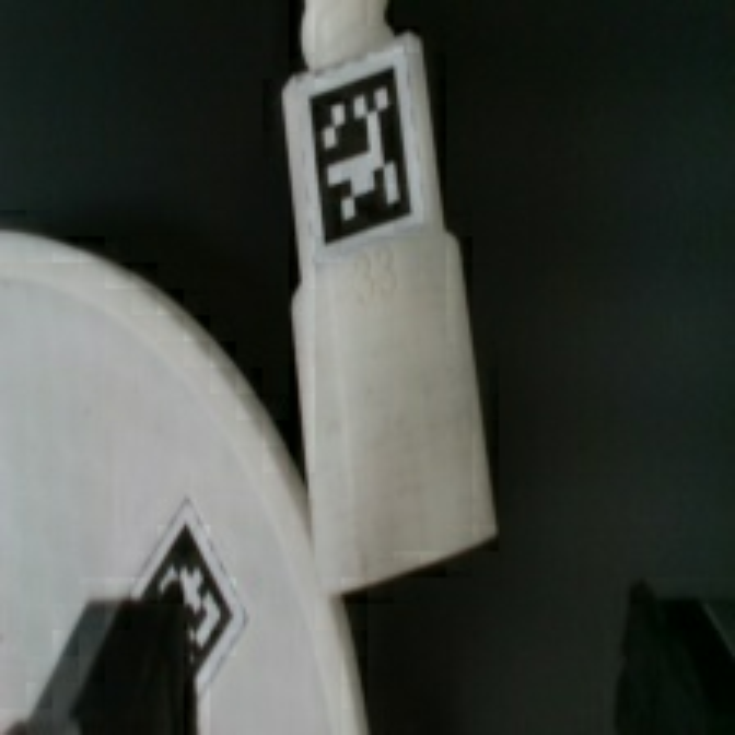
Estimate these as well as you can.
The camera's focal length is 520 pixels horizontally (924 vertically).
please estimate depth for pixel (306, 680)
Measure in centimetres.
about 14.0 cm
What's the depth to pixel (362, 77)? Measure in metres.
about 0.115 m
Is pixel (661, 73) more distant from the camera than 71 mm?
yes
